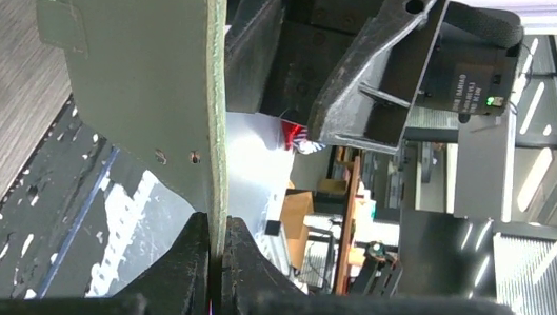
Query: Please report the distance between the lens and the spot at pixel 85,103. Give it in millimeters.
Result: The camera is 201 mm from the spot at pixel 85,103.
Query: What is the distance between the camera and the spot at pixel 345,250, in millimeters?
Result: I'd say 2968 mm.
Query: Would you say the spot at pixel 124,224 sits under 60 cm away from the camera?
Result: Yes
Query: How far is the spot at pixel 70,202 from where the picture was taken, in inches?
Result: Estimated at 11.2 in.
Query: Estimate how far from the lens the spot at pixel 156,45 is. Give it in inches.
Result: It's about 5.7 in away.
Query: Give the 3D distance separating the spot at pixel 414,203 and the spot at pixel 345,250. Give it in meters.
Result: Looks like 1.865 m.
